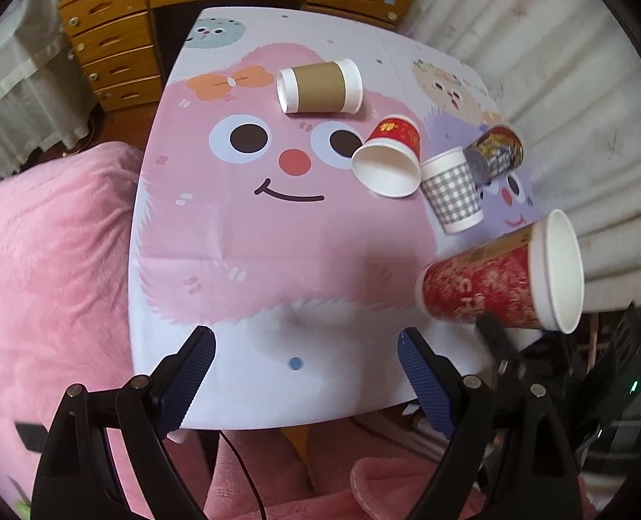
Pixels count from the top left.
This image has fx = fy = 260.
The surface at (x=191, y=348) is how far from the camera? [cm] 9.2
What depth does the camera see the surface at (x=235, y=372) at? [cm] 22.7
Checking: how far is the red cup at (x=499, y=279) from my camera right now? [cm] 17.6
